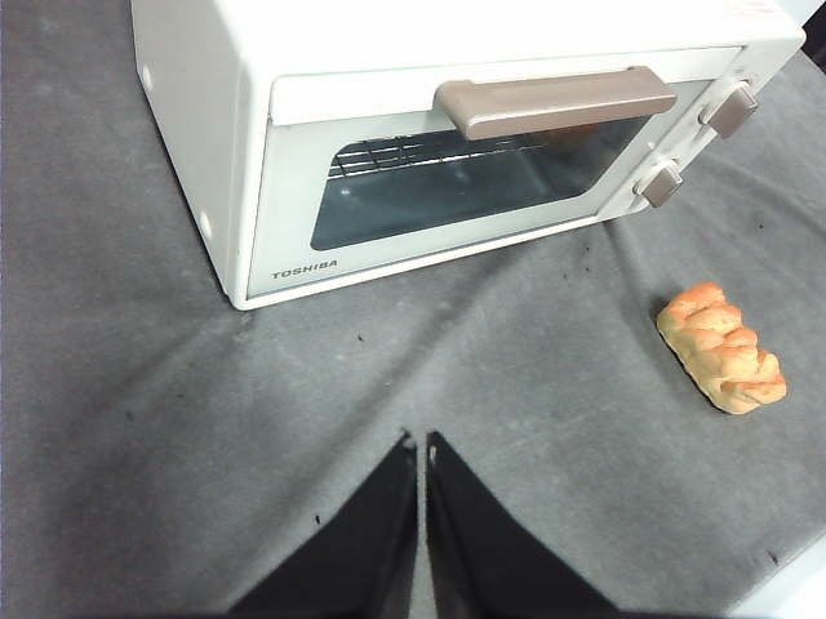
Input: The handle at (503,108) vs. the bread at (736,373) — which is nearer the gripper?
Output: The handle
